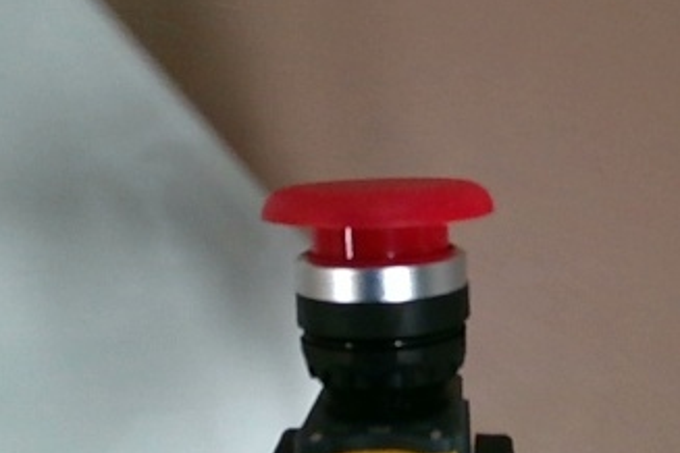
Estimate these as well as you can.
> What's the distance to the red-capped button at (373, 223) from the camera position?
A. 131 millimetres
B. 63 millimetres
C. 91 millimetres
A.
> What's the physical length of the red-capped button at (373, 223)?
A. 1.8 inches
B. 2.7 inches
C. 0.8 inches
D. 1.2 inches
D.
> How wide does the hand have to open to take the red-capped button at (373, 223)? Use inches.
0.6 inches.
